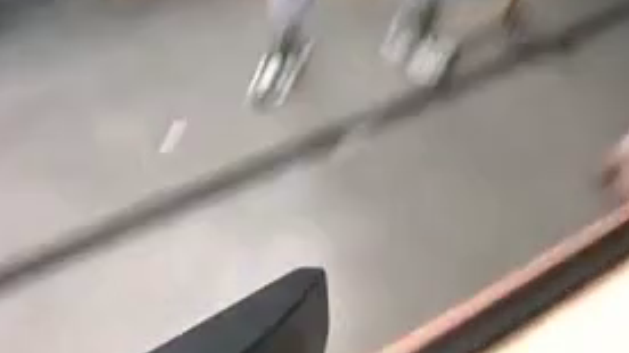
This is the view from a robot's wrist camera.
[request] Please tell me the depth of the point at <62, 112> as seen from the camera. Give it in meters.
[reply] 2.26
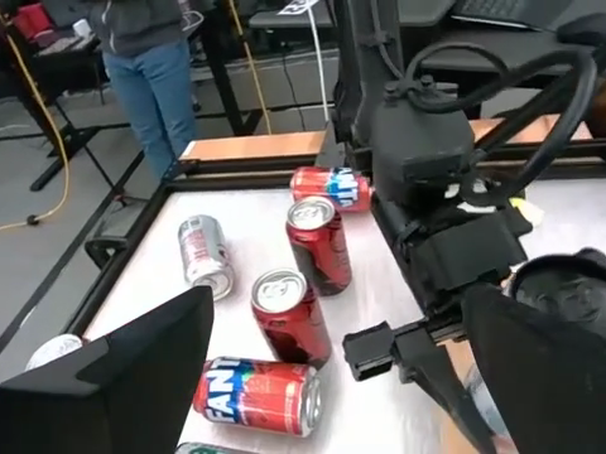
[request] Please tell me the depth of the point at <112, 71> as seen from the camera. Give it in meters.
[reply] 1.67
